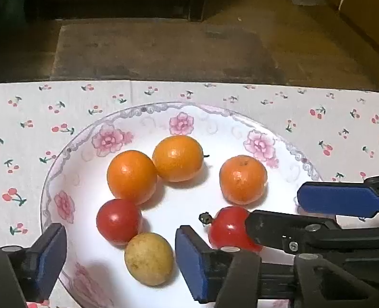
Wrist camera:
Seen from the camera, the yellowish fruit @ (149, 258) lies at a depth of one hundred eighty-five millimetres.
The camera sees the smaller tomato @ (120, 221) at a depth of one hundred ninety-eight millimetres.
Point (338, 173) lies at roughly two hundred ninety-four millimetres from the camera.
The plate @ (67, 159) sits two hundred twenty millimetres from the camera.
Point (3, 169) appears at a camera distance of two hundred forty-three millimetres.
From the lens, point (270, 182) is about two hundred fifty-nine millimetres away.
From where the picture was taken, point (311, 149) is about three hundred ten millimetres away.
